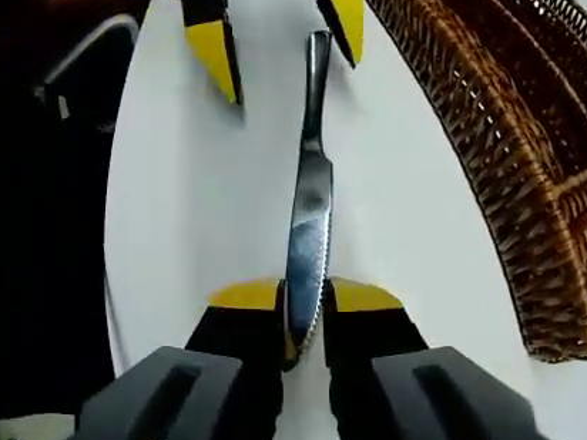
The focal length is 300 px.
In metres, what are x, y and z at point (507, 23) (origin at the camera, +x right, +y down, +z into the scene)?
(0.167, -0.139, 0.150)

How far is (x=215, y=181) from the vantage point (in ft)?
0.549

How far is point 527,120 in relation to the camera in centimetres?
16.1

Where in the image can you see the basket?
[526,133]

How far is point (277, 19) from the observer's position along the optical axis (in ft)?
0.699

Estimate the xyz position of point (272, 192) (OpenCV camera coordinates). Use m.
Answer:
(-0.011, -0.015, 0.163)

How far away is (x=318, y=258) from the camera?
0.143m

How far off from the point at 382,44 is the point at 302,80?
0.075m

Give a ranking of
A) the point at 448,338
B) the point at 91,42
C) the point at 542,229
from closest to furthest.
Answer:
the point at 542,229 < the point at 448,338 < the point at 91,42

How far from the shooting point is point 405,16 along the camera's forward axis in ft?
0.548

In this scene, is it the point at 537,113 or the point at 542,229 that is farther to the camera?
the point at 537,113

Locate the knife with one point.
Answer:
(309, 191)

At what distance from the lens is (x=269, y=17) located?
0.704ft

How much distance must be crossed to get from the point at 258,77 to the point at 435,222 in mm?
149

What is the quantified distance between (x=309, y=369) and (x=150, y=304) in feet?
0.287

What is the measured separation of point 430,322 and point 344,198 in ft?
0.266

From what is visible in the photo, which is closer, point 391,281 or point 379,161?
point 391,281

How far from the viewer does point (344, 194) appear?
160 mm

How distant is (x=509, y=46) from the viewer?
160 mm
